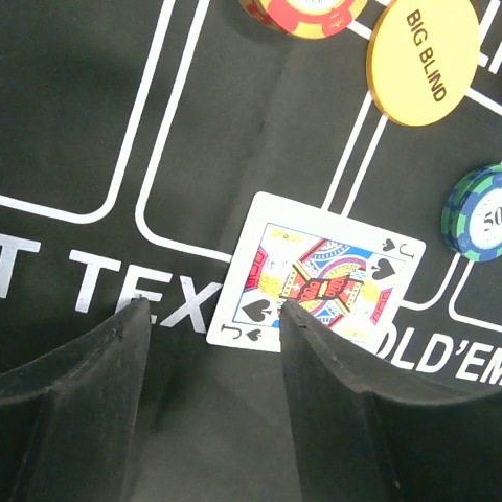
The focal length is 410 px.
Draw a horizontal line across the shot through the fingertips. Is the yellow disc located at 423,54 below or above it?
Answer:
In the shot, the yellow disc located at 423,54 is above the fingertips.
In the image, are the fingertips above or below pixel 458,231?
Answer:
In the image, the fingertips are below pixel 458,231.
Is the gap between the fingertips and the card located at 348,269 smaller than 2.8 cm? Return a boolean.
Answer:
False
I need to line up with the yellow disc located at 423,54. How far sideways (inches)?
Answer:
The lateral offset of the yellow disc located at 423,54 from the gripper fingertips is 3.0 in to the right.
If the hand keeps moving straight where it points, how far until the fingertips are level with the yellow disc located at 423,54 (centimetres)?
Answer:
The fingertips would draw level with the yellow disc located at 423,54 after a forward move of 7.0 cm.
